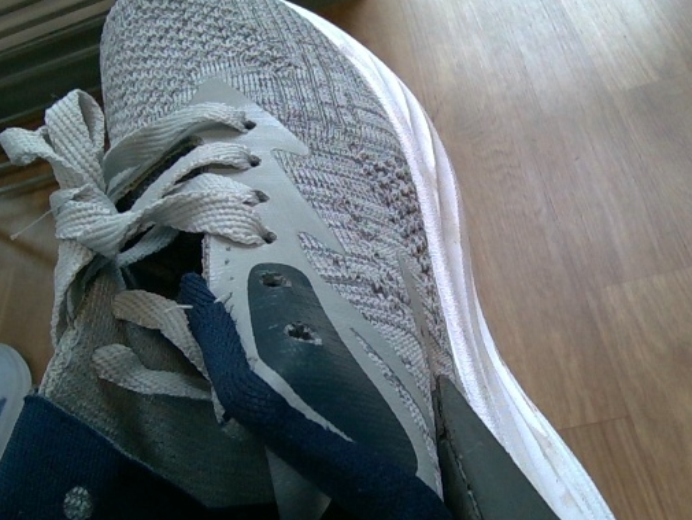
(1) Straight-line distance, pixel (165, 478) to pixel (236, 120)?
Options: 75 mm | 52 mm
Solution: 75 mm
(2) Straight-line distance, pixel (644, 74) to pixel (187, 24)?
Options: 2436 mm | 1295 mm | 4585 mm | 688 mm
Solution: 688 mm
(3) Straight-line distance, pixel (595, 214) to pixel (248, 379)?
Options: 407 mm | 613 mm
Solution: 613 mm
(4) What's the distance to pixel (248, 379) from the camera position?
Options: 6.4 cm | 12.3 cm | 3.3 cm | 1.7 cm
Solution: 6.4 cm
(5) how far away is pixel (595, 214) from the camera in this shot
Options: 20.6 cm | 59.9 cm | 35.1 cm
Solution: 59.9 cm
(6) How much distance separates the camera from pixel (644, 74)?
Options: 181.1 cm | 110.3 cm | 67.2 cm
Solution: 67.2 cm
